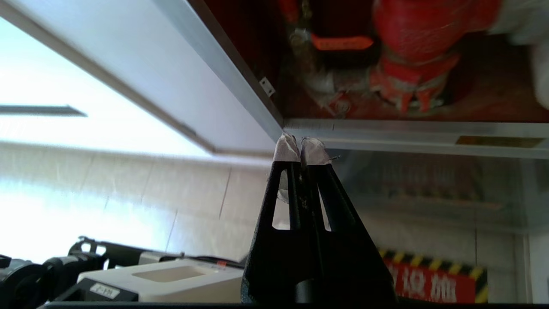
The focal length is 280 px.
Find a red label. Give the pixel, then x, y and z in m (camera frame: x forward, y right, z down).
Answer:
[433,279], at (1.081, 0.617, 0.486)

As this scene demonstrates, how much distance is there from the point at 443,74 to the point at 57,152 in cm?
307.5

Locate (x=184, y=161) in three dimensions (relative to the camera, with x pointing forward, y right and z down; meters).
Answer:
(1.857, -0.620, 0.038)

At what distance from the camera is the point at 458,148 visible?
418 millimetres

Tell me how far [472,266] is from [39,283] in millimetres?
1319

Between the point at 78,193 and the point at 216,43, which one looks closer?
the point at 216,43

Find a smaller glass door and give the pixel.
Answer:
(428, 193)

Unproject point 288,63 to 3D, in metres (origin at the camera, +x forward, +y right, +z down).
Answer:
(0.551, 0.024, -0.183)

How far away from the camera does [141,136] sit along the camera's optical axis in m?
1.451

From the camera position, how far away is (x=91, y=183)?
221.0 centimetres

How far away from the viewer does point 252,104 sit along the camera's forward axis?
0.421 metres

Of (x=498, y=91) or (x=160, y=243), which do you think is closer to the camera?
(x=498, y=91)

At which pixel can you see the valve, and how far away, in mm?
[420, 25], 272 mm

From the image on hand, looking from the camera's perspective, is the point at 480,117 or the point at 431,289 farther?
the point at 431,289

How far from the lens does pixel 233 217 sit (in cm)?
160.4

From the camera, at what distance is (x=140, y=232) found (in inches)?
73.49

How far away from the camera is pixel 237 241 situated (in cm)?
155.6

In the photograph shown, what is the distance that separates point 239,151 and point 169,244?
2.629 ft

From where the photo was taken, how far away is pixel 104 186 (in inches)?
84.27

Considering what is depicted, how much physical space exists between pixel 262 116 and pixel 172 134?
0.961m
